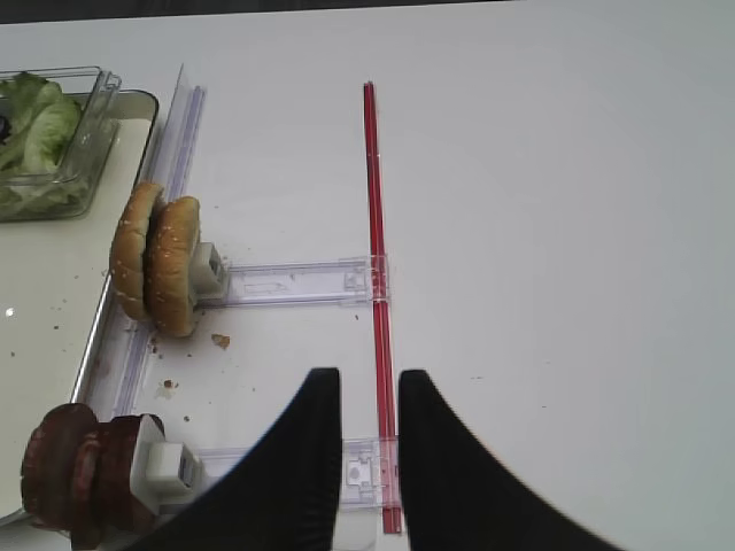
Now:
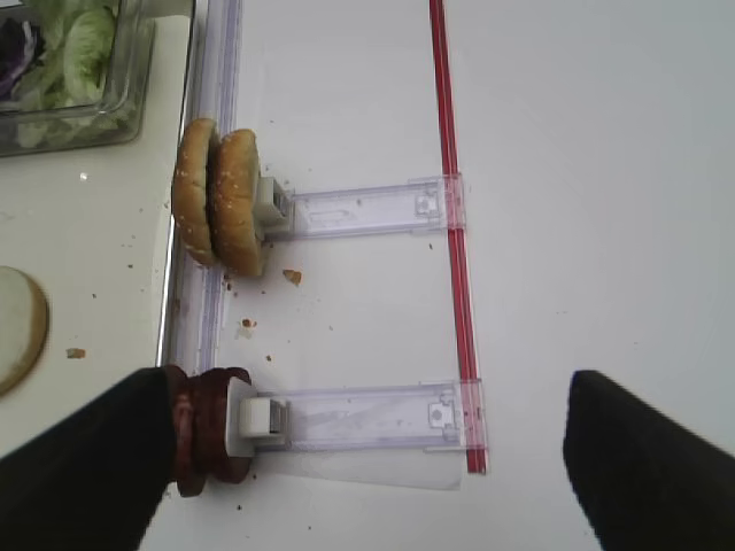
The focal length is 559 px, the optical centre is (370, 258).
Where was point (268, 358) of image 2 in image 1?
[186, 419]
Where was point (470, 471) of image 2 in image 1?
[385, 531]
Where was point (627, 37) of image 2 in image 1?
[526, 158]
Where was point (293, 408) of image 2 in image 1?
[206, 466]
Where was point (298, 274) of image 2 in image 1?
[226, 339]
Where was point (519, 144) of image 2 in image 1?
[438, 233]
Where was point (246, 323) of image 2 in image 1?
[167, 384]
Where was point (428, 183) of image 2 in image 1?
[357, 261]
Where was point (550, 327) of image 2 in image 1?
[465, 390]
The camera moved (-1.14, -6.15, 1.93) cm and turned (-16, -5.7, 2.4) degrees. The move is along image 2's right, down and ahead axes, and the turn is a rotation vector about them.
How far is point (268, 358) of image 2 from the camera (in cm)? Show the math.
In image 1: (186, 419)
Lens distortion: small
Without the rotation = (186, 419) rotated by (16, 5.7, -2.4) degrees = (255, 262)
Shift in y = 262 - 358 = -96 px
Pixels from centre = 262 - 258 = 4 px
Depth = (focal length * move down - pixels from centre * move ahead) / shift = (559 * (-6.15) - 4 * 1.93) / (-96) = (-3437.85 - 7.72) / (-96) = -3445.57 / (-96) = 35.9 cm
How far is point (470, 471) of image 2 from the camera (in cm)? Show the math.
In image 1: (385, 531)
Lens distortion: small
Without the rotation = (385, 531) rotated by (16, 5.7, -2.4) degrees = (445, 356)
Shift in y = 356 - 471 = -115 px
Pixels from centre = 356 - 258 = 98 px
Depth = (focal length * move down - pixels from centre * move ahead) / shift = (559 * (-6.15) - 98 * 1.93) / (-115) = (-3437.85 - 189.14) / (-115) = -3626.99 / (-115) = 31.5 cm
